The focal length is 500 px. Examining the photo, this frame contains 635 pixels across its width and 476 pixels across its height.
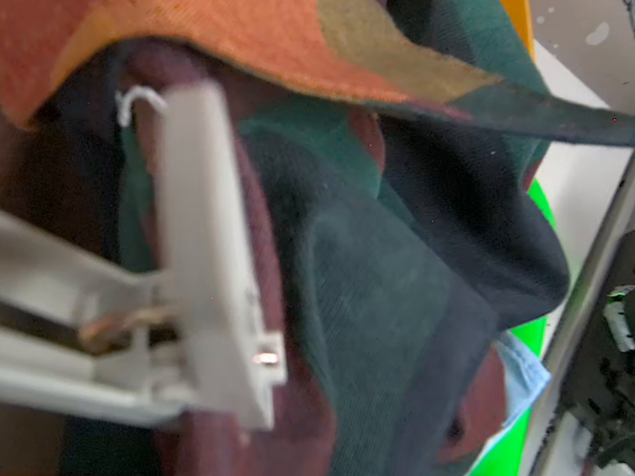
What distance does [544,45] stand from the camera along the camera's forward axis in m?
0.69

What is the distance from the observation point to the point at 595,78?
681 mm

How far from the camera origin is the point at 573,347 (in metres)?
0.44

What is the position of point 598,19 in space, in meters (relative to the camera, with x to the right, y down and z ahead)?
(0.319, -0.243, 0.641)

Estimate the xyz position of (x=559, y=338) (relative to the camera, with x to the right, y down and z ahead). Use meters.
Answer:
(0.175, 0.067, 0.436)

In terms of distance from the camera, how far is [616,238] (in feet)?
1.70

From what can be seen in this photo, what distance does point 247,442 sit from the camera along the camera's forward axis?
7.0 cm

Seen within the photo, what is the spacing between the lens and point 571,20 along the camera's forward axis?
0.66 m

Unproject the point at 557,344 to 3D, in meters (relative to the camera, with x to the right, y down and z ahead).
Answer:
(0.173, 0.072, 0.434)

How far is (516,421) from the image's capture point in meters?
0.24

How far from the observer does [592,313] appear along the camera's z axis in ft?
1.50

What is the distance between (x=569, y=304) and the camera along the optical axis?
456 millimetres
